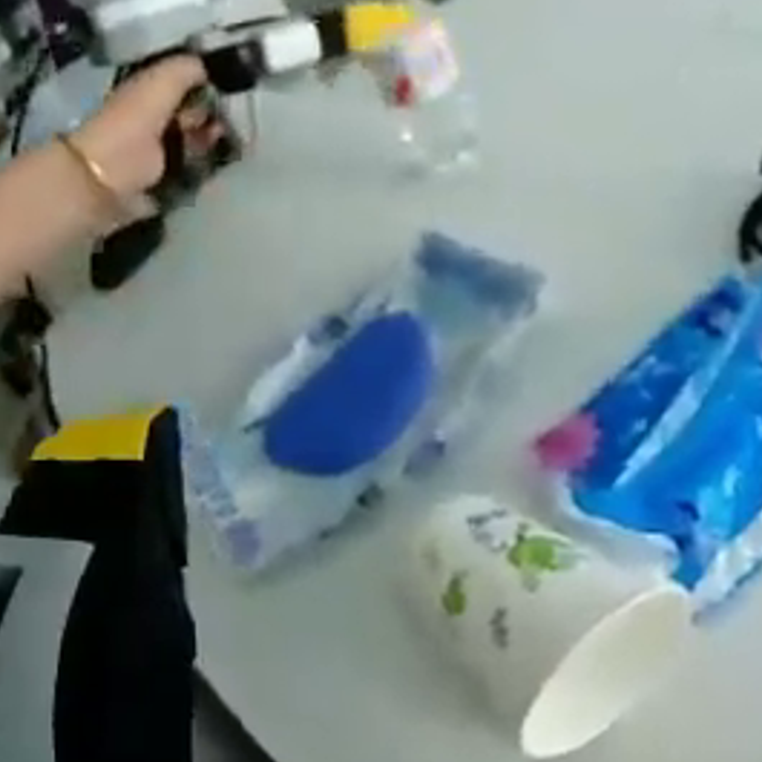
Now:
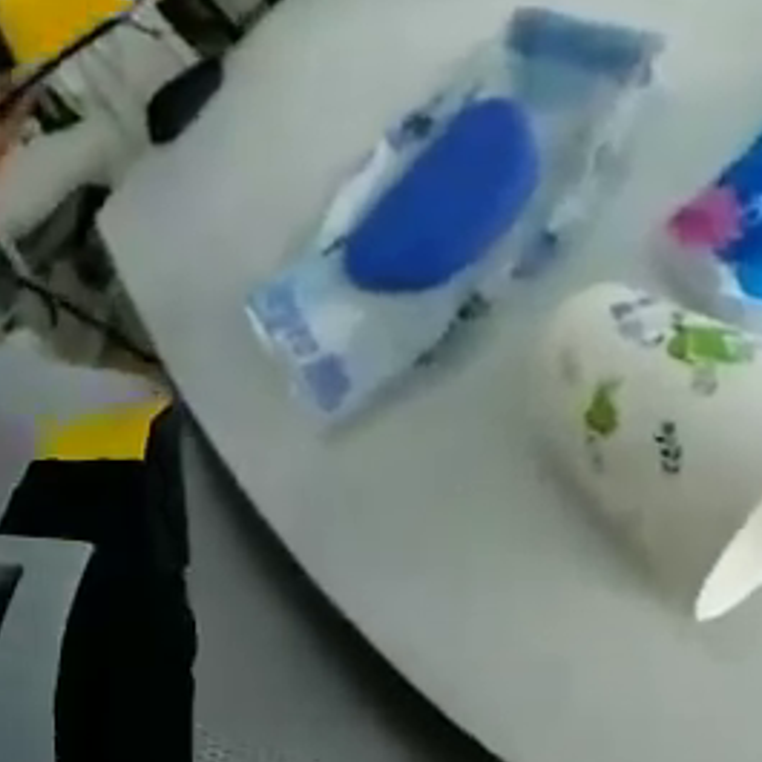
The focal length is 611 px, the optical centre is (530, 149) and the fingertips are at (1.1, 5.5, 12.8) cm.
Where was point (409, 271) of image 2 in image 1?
[317, 459]
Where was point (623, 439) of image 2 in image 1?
[469, 618]
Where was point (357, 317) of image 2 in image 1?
[271, 491]
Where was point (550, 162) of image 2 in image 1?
[442, 377]
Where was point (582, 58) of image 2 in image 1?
[475, 287]
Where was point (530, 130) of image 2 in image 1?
[428, 346]
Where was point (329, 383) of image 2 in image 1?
[244, 543]
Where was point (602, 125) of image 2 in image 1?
[487, 351]
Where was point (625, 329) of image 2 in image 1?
[477, 536]
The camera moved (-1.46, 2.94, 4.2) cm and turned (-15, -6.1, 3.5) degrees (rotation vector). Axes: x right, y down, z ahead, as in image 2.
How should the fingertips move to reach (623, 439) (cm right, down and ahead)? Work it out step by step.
In image 1: (469, 618)
Lens distortion: too large to triangulate
Depth by eye ≈ 12.2 cm
Right of the camera ≈ 2.0 cm
Down from the camera ≈ 6.4 cm
From the fingertips = (right, down, depth) − fingertips = (2.0, 6.4, 12.2) − (1.1, 5.5, 12.8) = (0.9, 0.9, -0.6) cm
Between the fingers? yes
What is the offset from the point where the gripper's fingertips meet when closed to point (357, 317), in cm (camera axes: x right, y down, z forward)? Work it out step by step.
In image 1: (271, 491)
Lens distortion: too large to triangulate
Depth by eye ≈ 24.6 cm
Right of the camera ≈ -7.3 cm
Down from the camera ≈ 7.2 cm
From the fingertips = (right, down, depth) − fingertips = (-7.3, 7.2, 24.6) − (1.1, 5.5, 12.8) = (-8.4, 1.7, 11.8) cm
Between the fingers? no
